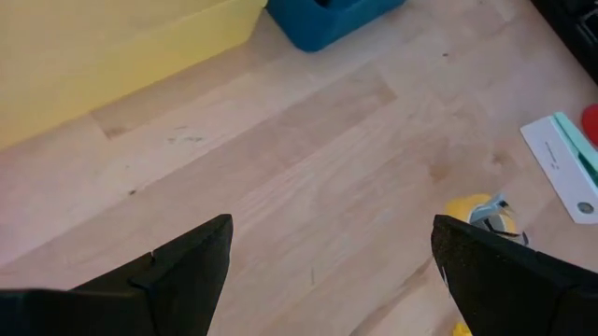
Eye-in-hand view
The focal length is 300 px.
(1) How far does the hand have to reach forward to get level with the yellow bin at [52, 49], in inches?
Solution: 6.3
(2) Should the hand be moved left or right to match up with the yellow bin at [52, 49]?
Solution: left
